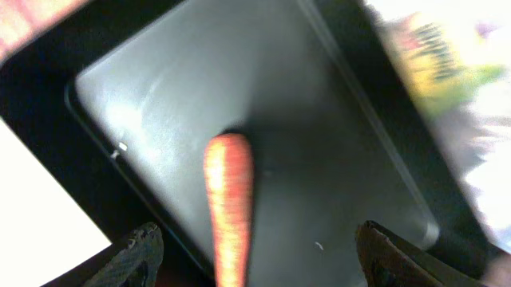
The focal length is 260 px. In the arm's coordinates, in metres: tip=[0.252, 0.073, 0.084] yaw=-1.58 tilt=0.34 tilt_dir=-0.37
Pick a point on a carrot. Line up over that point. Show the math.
Carrot: at (227, 208)
Going straight down, the gripper lands at: (242, 181)
Error right in the image ≈ -0.009 m
Error up in the image ≈ -0.017 m
Image right, in the arm's axes = (cos(yaw), sin(yaw)) = (cos(-1.58), sin(-1.58)) = (-0.009, -1.000)
Image up, in the arm's axes = (-sin(yaw), cos(yaw)) = (1.000, -0.009)
Move = error right × image right + error up × image up = -0.009 × (-0.009, -1.000) + (-0.017) × (1.000, -0.009) = (-0.017, 0.009) m
Target = tip + move = (0.252, 0.073) + (-0.017, 0.009) = (0.235, 0.082) m
Distance to move = √((-0.017)² + 0.009²) = 0.019 m
Already lined up (within 0.02 m)? 0.019 < 0.02, so yes
